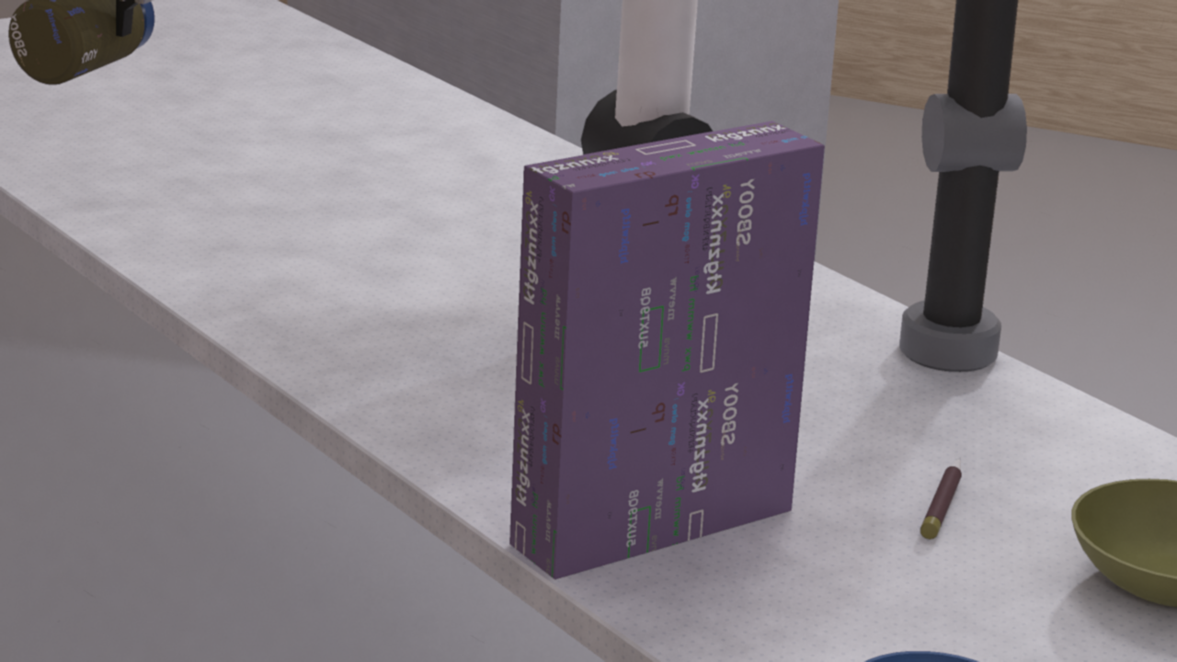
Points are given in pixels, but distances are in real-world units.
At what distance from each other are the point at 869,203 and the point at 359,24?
1.09 metres

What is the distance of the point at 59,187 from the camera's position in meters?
2.31

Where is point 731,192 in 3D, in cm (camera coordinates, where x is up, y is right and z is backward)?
(9.4, 9.7, -160.7)

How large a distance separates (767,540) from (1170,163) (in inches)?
117.63

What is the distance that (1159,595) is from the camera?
63.63 inches

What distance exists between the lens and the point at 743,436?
169.7 cm

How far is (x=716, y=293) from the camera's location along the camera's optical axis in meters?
1.63

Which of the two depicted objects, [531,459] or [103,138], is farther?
[103,138]

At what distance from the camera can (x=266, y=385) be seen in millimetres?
1924

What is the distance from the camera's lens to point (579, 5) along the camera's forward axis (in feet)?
10.36

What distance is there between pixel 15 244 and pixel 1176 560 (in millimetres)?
2558

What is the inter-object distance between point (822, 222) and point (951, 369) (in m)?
2.14

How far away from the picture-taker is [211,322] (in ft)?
6.64

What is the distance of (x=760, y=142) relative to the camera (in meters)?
1.64

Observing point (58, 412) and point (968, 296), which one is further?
point (58, 412)

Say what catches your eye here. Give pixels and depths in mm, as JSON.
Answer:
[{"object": "marker", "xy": [942, 501], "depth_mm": 1751}]

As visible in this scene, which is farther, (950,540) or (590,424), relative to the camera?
(950,540)

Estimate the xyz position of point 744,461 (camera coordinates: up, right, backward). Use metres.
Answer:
(-0.093, 0.112, -1.706)
